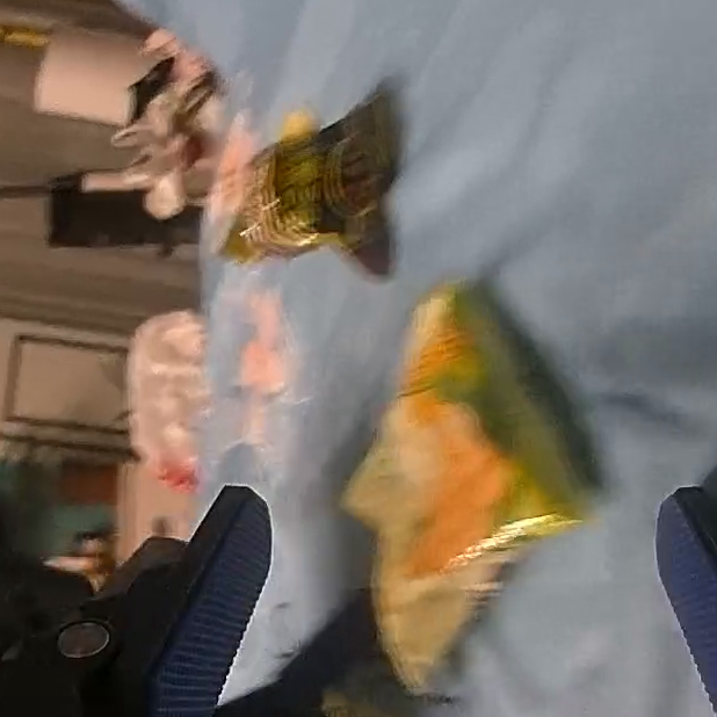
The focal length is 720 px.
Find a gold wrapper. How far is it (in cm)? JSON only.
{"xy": [317, 185], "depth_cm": 24.9}
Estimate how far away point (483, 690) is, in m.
0.165
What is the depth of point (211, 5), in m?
0.571
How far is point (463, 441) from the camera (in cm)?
15.9
